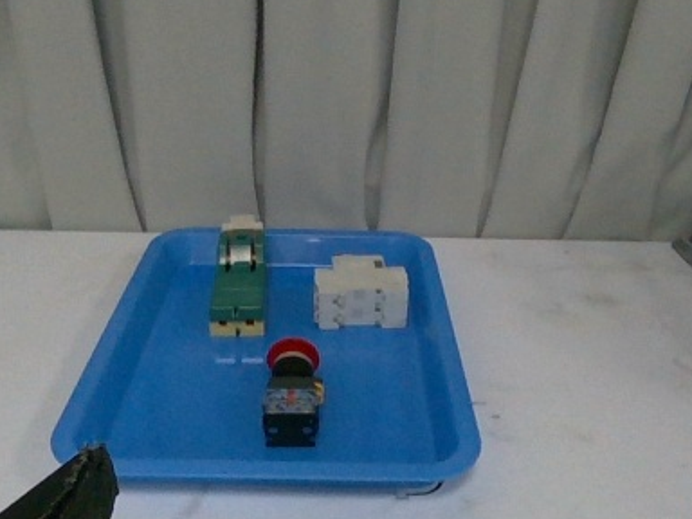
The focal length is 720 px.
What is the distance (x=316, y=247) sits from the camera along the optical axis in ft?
2.269

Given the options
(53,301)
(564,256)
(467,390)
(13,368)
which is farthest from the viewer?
(564,256)

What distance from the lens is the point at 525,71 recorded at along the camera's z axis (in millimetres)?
659

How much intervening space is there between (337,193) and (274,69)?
138mm

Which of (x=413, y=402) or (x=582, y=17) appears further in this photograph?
(x=582, y=17)

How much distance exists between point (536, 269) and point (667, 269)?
0.437 feet

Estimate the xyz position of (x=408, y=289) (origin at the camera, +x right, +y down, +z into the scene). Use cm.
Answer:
(5.1, 2.5, 59.4)

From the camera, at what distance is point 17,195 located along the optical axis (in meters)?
0.730

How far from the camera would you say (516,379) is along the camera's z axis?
1.810 feet

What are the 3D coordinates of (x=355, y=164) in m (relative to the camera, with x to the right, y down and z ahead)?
(0.009, -0.092, 0.712)

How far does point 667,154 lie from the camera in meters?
0.706

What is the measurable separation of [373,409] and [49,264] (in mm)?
380

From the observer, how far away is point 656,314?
645 millimetres

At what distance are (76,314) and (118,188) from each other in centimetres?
15.7

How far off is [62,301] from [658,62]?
575 mm

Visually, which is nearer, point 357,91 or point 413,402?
point 413,402

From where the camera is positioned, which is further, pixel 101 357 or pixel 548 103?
pixel 548 103

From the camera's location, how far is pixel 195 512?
1.383 feet

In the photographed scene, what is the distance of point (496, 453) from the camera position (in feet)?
1.567

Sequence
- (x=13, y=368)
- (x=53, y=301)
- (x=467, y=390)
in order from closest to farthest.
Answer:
(x=467, y=390) < (x=13, y=368) < (x=53, y=301)

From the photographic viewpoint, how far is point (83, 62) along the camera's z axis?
25.77 inches

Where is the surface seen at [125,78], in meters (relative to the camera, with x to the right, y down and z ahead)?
(-0.204, -0.167, 0.669)

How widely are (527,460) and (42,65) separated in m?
0.535
